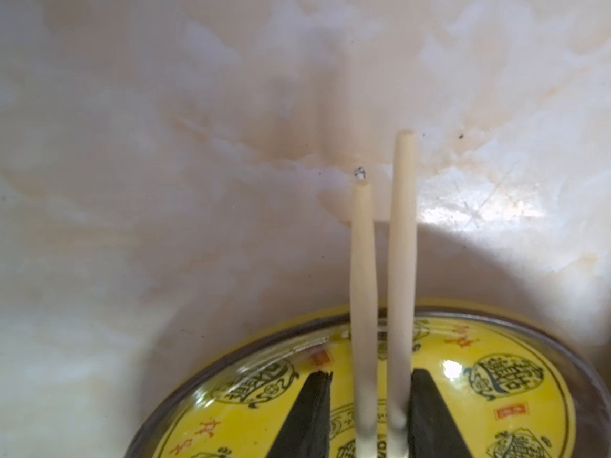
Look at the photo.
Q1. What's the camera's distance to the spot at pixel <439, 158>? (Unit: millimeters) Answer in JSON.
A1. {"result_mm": 81}

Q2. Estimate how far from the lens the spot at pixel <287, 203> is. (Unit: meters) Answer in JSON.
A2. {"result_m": 0.088}

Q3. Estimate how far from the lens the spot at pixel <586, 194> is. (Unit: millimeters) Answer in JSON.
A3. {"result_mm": 83}

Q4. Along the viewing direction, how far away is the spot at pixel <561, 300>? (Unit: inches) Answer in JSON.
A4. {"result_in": 3.9}

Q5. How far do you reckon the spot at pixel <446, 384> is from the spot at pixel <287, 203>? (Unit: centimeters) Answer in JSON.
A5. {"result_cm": 7.6}

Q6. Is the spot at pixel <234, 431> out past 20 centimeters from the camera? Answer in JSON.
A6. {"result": false}

